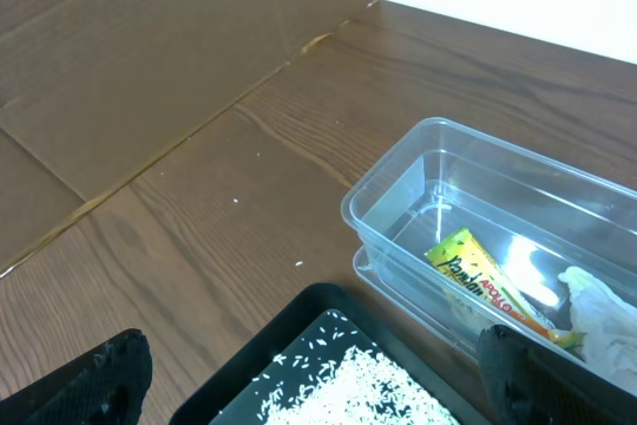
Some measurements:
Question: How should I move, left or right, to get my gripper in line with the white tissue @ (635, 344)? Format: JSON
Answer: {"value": "right"}

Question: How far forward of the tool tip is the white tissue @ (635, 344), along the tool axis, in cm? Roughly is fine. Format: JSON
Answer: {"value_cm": 13}

